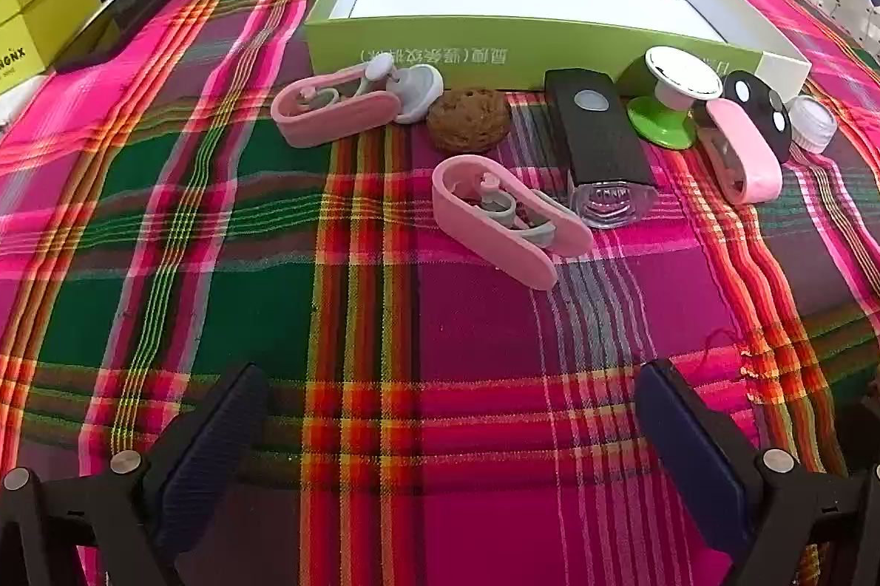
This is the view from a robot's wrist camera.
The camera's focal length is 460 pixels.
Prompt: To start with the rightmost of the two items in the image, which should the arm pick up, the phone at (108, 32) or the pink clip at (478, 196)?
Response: the pink clip

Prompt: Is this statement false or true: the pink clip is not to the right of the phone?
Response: false

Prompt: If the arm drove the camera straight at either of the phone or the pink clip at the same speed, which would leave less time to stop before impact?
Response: the pink clip

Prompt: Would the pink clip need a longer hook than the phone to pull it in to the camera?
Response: no

